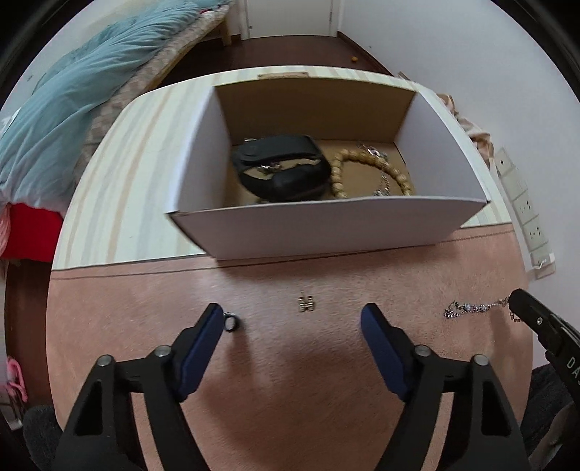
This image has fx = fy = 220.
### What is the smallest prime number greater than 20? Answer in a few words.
Twenty-three

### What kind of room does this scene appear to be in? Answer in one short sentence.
It appears to be a bedroom.

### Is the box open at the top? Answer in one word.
Yes

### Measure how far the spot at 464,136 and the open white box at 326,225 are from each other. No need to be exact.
302mm

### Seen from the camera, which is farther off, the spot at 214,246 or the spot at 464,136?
The spot at 464,136

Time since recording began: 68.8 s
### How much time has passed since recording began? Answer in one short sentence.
68.8 seconds have passed since recording began.

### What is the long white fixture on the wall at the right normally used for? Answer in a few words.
Plugging in electrical devices

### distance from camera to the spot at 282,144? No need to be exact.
126mm

